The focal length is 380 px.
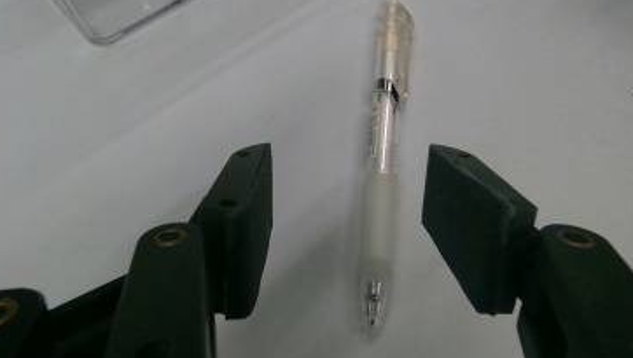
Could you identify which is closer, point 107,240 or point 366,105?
point 107,240

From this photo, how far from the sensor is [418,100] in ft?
0.542

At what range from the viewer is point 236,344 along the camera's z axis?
12.5cm

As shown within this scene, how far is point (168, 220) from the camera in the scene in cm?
13.8

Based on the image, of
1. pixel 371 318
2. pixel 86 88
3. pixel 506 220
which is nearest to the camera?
pixel 506 220

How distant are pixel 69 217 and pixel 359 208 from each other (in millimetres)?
105

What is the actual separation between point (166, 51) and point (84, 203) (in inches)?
2.83

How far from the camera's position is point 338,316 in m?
0.131

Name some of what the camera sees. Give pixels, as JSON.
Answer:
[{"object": "clear plastic pen", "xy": [382, 172]}]

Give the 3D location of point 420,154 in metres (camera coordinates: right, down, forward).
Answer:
(0.043, -0.010, 0.156)

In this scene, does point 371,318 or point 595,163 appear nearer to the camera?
point 371,318

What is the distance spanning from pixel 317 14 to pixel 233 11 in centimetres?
3.9

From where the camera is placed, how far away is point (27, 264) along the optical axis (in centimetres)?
13.0

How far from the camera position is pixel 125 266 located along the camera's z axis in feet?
0.432

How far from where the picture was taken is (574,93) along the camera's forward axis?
17.3cm

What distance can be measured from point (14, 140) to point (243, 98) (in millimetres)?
88

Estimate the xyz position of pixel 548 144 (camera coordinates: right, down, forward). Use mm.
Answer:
(101, -15, 162)

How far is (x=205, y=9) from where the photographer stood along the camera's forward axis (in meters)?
0.174
